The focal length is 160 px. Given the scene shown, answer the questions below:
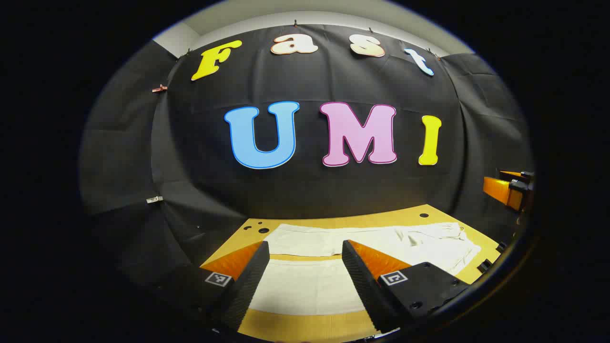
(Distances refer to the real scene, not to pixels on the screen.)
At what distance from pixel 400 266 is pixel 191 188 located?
0.839 m

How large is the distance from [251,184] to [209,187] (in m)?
0.230

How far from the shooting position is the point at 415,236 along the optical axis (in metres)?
0.378

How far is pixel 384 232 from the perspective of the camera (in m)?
0.481

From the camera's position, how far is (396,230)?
1.542ft

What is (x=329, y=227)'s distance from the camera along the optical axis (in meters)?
0.605

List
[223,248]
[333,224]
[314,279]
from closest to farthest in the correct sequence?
[314,279] < [223,248] < [333,224]

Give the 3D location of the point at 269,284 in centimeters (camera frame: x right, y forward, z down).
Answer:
(-8.8, 28.4, 31.8)

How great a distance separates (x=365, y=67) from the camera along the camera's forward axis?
47.0 cm

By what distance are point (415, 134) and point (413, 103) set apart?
0.166m

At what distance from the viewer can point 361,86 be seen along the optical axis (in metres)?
0.495

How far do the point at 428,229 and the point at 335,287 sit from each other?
1.418 feet

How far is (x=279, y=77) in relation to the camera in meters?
0.498

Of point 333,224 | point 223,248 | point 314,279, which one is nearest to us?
point 314,279

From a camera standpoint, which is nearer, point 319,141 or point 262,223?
point 319,141

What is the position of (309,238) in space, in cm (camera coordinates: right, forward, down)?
(1.6, 52.9, 27.3)

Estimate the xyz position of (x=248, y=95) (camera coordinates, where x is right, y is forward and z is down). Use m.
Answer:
(-0.229, 0.513, -0.369)

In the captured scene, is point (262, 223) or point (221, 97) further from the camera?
point (262, 223)

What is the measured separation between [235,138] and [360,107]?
1.691 ft

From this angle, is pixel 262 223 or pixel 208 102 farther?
pixel 262 223

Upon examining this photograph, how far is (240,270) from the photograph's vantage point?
0.087 m

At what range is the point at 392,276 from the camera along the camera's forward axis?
63mm

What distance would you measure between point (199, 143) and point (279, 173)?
41.4 centimetres
